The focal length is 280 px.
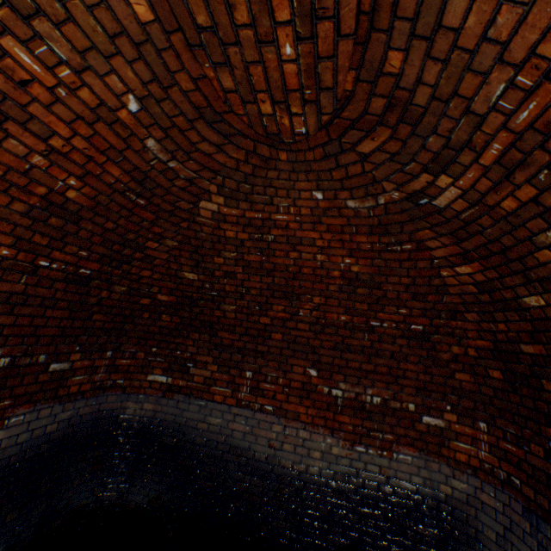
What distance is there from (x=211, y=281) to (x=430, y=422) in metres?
3.06

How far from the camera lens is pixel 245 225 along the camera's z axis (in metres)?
3.02

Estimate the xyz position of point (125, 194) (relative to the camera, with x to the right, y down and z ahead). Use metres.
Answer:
(-1.32, -0.72, 2.43)

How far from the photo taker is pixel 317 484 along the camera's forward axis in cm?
323

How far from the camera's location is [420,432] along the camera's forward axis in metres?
3.11

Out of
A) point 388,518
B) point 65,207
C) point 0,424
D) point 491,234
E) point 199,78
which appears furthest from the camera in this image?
point 388,518

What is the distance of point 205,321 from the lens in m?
3.74

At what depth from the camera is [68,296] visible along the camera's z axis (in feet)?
8.97

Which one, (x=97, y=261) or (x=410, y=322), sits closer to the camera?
(x=97, y=261)

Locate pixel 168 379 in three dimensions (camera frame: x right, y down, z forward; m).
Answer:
(-1.47, 1.42, 3.78)

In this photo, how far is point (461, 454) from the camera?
9.55ft

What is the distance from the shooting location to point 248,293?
11.5ft

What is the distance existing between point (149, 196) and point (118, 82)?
1067mm

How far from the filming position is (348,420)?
3289mm

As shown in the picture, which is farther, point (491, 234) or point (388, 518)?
point (388, 518)

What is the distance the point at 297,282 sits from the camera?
3.28m

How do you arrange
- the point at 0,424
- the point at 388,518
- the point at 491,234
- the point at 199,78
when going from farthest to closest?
the point at 388,518, the point at 0,424, the point at 491,234, the point at 199,78

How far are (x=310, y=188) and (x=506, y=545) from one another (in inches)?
145

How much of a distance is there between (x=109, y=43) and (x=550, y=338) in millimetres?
3342

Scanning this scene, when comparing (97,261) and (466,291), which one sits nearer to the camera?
(466,291)

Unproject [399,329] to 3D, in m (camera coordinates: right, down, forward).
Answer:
(1.42, 0.62, 3.17)

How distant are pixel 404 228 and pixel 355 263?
64 centimetres

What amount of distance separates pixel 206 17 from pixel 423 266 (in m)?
2.54
